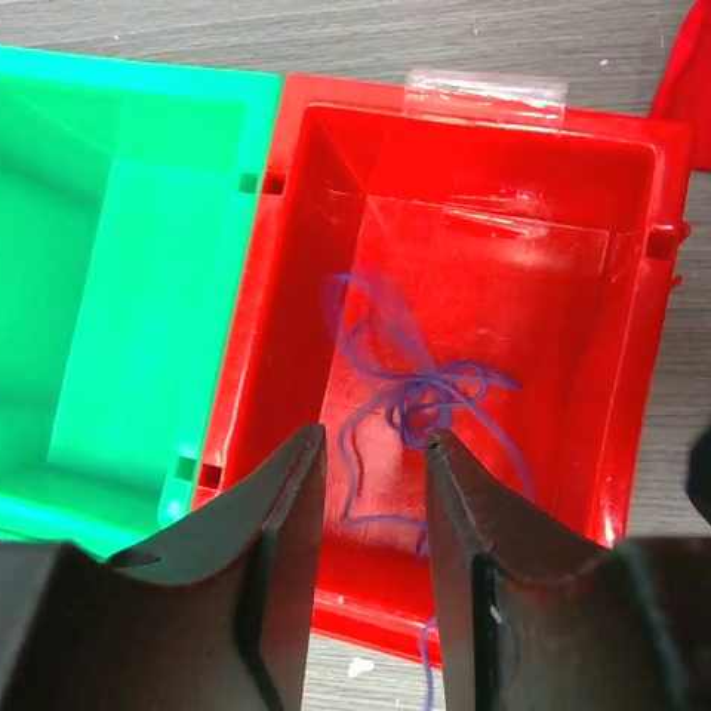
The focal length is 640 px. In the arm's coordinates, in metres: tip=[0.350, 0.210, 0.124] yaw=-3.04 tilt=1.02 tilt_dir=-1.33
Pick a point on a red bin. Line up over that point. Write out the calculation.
Red bin: at (639, 296)
Going straight down, the gripper lands at: (435, 442)
Error right in the image: about 0.066 m
Error up in the image: about 0.037 m
Image right, in the arm's axes = (cos(yaw), sin(yaw)) = (cos(-3.04), sin(-3.04)) = (-0.995, -0.101)
Image up, in the arm's axes = (-sin(yaw), cos(yaw)) = (0.101, -0.995)
Move = error right * image right + error up * image up = 0.066 * (-0.995, -0.101) + 0.037 * (0.101, -0.995) = (-0.062, -0.043) m
Goal = tip + move = (0.350, 0.210) + (-0.062, -0.043) = (0.288, 0.167) m
Length of the move = sqrt((-0.062)^2 + (-0.043)^2) = 0.075 m
Lined up before moving (within 0.02 m)? 0.075 >= 0.02, so no
